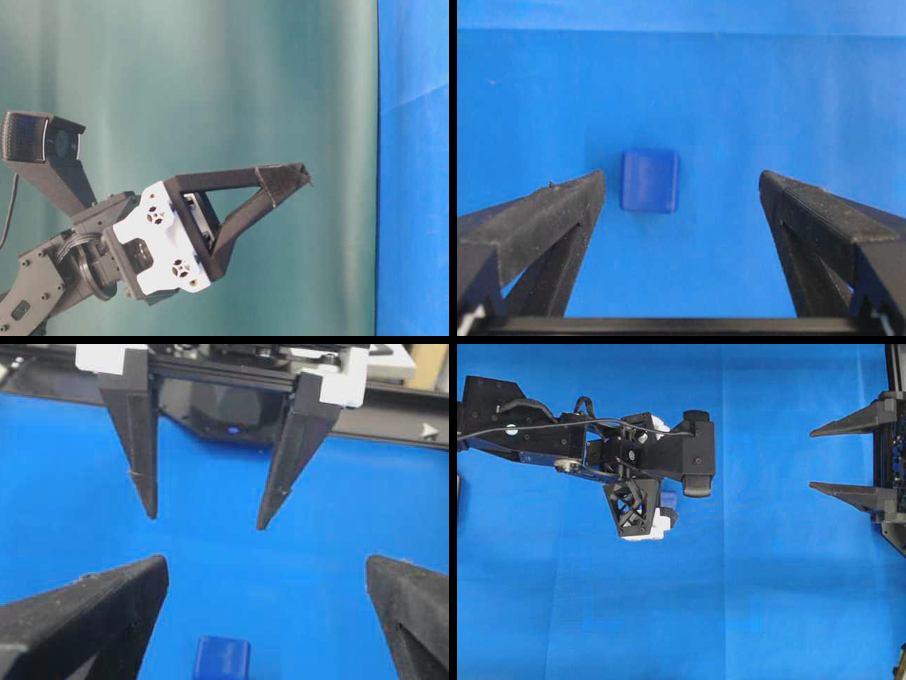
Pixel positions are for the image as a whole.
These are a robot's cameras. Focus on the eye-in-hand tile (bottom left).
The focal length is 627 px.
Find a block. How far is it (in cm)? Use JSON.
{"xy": [219, 674], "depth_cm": 42.8}
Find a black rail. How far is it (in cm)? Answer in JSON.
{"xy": [386, 424], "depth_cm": 86.2}
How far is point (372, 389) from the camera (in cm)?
91.6
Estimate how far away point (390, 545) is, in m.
0.654
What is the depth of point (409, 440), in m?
0.825
